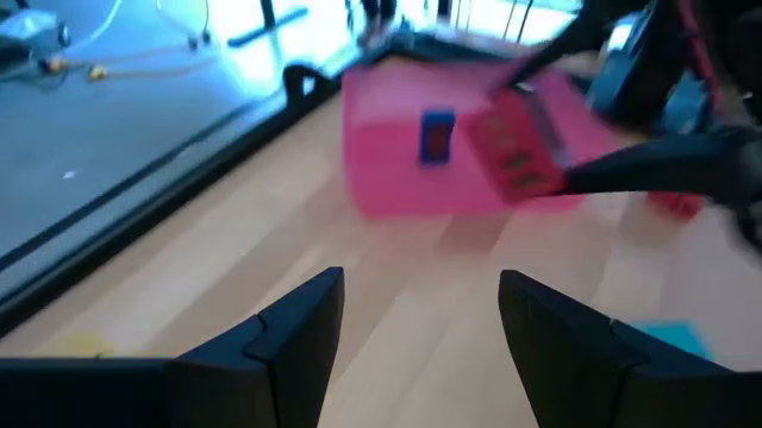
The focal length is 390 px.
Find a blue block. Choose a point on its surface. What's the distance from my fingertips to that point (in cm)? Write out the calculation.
Where the fingertips would meet: pixel (420, 285), depth ≈ 11.0 cm
Blue block: pixel (437, 119), depth ≈ 39.0 cm
Forward = object depth - fingertip depth = 39.0 - 11.0 = 28.0 cm
Right of the fingertips ≈ 4.3 cm
Down from the fingertips ≈ -11.9 cm
Total distance = √(forward² + right² + down²) = √(28.0² + 4.3² + (-11.9)²) = 30.7 cm
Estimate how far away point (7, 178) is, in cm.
168.3
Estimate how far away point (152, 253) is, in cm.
35.4
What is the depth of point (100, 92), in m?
2.17
